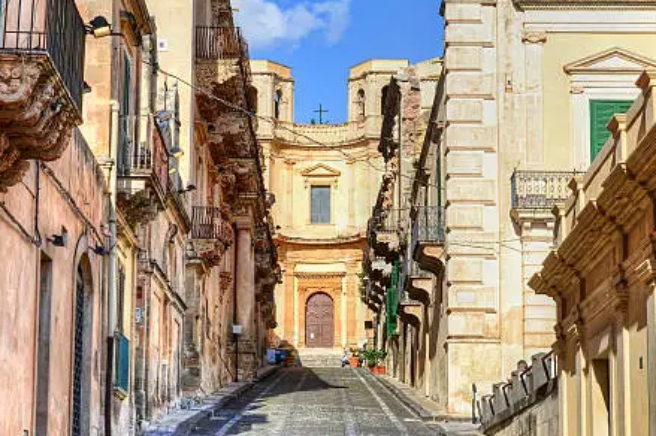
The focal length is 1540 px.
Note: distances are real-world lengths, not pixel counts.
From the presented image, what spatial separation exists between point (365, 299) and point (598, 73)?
1823 inches

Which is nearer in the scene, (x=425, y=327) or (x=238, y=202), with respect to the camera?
(x=425, y=327)

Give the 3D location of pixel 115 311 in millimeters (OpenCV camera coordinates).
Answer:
(-3263, 1436, 23604)

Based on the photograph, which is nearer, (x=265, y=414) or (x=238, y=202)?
(x=265, y=414)

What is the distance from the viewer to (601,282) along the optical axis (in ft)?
56.8

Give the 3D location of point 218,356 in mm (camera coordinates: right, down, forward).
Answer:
(-3164, 4009, 44548)

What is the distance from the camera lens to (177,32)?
34014 millimetres

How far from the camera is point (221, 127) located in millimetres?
39469

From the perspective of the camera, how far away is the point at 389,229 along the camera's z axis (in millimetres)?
53642

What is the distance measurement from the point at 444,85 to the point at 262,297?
3307 cm

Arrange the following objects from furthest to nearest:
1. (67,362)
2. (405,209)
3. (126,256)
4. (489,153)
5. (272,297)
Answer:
(272,297) > (405,209) > (489,153) > (126,256) > (67,362)

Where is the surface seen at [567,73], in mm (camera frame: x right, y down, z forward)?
(4742, -2860, 30458)

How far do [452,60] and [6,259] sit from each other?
58.4 feet

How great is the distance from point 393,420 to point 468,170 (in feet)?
17.3

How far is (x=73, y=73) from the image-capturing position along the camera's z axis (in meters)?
14.5

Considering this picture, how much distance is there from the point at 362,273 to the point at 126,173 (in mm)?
53900

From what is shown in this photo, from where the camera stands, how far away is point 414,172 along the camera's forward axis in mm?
46005

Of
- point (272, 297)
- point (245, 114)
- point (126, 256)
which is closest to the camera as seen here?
point (126, 256)

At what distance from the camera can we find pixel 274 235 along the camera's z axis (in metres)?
78.6

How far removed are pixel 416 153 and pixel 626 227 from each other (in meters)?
32.5

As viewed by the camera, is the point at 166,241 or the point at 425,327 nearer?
the point at 166,241

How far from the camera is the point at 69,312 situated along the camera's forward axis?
724 inches

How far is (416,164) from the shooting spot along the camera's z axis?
44.4 m
